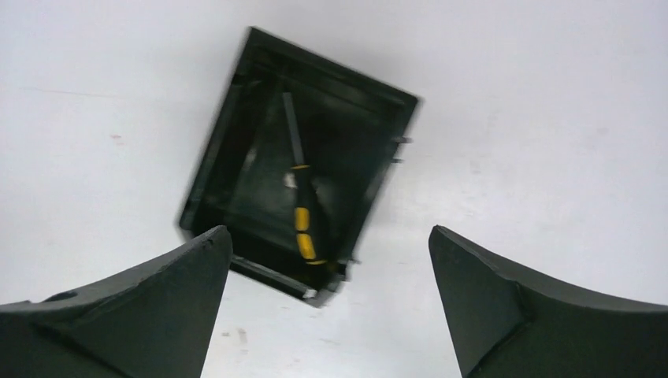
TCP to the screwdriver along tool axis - 2.9 in
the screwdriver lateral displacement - left 0.7 in
